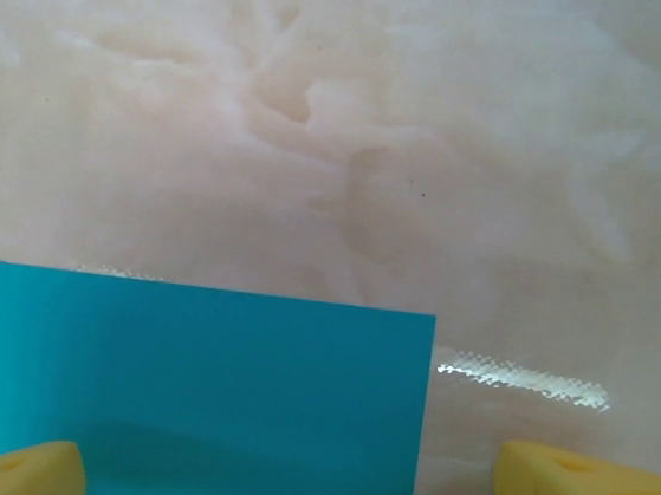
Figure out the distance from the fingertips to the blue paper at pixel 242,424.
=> roughly 0.012 metres
